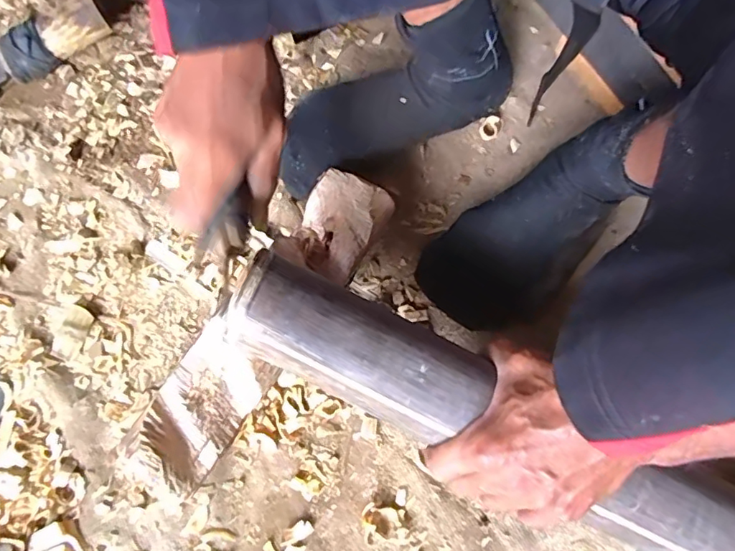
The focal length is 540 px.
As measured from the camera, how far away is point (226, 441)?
0.435 meters

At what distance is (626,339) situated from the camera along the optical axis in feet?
0.730

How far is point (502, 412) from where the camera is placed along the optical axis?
366 millimetres

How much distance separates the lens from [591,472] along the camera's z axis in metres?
0.351

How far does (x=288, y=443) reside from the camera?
1.506ft

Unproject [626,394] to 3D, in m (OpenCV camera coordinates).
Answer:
(0.103, 0.048, 0.224)

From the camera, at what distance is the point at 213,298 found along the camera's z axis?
48.8 centimetres

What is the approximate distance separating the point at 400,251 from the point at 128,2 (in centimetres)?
39.1

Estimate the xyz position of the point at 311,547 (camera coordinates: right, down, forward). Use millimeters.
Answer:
(-46, 224, 440)

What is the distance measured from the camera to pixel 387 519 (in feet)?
1.459

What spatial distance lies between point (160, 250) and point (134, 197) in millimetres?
61

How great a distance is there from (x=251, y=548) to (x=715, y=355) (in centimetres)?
37.6

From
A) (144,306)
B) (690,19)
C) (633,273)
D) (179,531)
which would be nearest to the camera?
(633,273)

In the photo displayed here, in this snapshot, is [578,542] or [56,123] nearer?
[578,542]

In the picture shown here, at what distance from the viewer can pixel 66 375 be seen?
457mm

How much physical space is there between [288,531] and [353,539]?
0.054 meters

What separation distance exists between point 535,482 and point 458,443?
5.3 cm

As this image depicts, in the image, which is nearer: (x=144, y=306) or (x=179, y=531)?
(x=179, y=531)

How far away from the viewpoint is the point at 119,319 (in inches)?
18.75

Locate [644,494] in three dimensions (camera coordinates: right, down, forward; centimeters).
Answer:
(19.0, 15.1, 38.8)

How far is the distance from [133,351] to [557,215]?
0.392 metres

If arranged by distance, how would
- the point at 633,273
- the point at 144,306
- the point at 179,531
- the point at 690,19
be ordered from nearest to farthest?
the point at 633,273 → the point at 690,19 → the point at 179,531 → the point at 144,306
